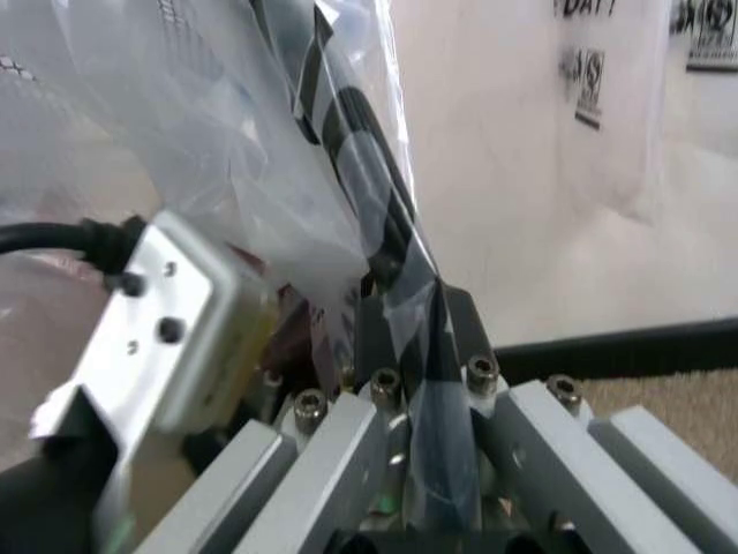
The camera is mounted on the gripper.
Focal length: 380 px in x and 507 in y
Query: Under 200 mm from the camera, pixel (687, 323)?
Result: No
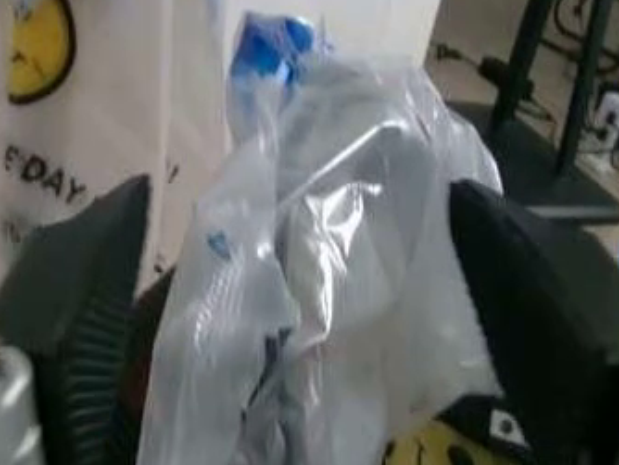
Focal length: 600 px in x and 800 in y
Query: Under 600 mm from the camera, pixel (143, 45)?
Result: Yes
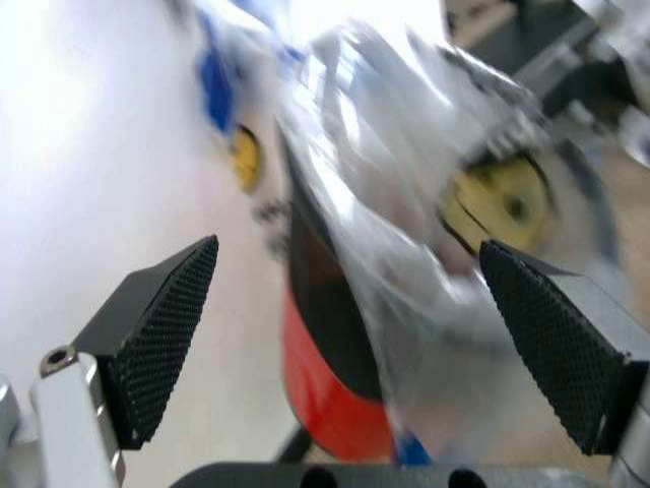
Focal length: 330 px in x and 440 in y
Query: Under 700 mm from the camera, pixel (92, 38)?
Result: Yes
